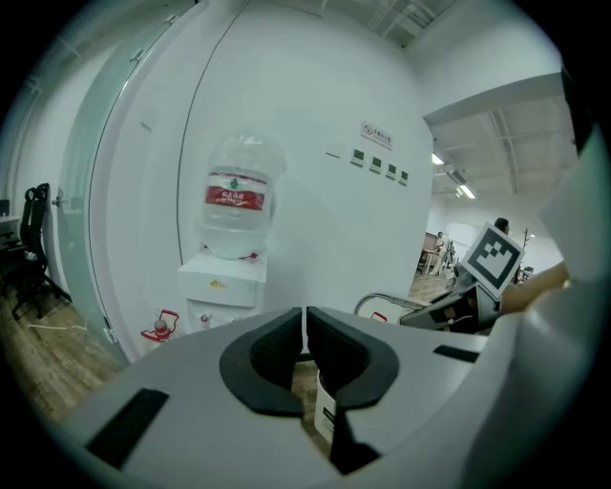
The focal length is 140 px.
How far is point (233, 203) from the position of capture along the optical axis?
393 mm

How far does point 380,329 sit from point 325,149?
786 millimetres

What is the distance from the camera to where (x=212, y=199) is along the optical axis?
381mm

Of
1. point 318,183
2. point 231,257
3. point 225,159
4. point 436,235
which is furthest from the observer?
point 436,235

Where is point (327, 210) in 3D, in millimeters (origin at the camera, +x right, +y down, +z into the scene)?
(121, -161, 723)

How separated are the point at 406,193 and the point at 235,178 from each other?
1.01 meters

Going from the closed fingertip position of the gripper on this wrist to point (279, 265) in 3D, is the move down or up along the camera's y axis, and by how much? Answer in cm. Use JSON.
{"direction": "down", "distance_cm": 6.4}

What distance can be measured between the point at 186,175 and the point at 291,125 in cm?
55.1

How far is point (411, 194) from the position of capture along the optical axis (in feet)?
2.78

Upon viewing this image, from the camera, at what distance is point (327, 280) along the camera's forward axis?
80.2 centimetres

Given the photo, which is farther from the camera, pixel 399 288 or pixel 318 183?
pixel 399 288

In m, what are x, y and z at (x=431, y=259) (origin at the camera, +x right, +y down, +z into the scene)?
(4.060, 0.555, 3.682)

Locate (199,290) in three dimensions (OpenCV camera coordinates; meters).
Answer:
(-0.334, 0.156, 0.384)

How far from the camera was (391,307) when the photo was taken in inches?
39.75

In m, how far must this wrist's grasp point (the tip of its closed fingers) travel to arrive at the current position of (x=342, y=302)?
0.85

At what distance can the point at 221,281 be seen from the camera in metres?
0.40

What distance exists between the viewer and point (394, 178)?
2.583 feet

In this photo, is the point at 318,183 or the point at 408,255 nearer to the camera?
the point at 318,183

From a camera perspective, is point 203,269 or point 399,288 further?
point 399,288

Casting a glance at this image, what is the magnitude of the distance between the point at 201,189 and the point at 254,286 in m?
0.50

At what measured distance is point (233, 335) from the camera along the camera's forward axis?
0.217 ft

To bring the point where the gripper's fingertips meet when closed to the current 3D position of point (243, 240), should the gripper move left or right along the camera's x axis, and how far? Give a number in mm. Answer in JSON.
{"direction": "left", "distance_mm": 206}

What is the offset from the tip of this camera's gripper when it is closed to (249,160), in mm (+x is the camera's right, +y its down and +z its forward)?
(-172, -297, 274)

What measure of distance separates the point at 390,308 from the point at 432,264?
14.436 feet

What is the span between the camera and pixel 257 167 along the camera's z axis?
0.40m

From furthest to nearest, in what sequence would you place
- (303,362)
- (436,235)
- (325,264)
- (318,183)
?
(436,235) > (303,362) > (325,264) > (318,183)

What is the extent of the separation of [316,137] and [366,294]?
0.99 m
